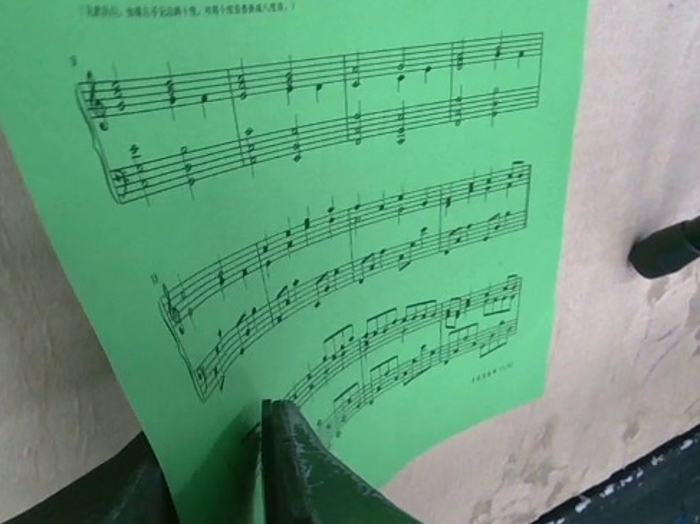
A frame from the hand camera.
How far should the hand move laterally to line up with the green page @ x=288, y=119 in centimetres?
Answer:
1.4 centimetres to the right
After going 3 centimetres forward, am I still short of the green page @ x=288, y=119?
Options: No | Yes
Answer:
Yes
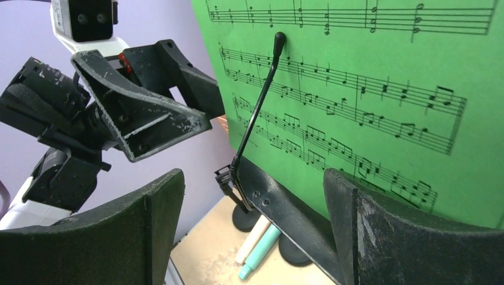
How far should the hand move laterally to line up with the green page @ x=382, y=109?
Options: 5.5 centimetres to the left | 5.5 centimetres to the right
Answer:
5.5 centimetres to the right
